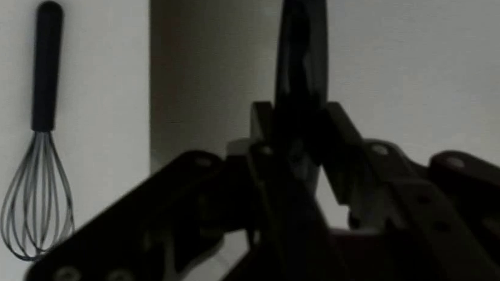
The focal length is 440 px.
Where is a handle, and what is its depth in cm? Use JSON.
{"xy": [51, 11], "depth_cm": 41.2}
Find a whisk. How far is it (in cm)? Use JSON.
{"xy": [37, 209], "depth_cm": 47.2}
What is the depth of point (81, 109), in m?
0.472
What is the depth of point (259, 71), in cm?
65.3
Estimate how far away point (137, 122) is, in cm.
51.7
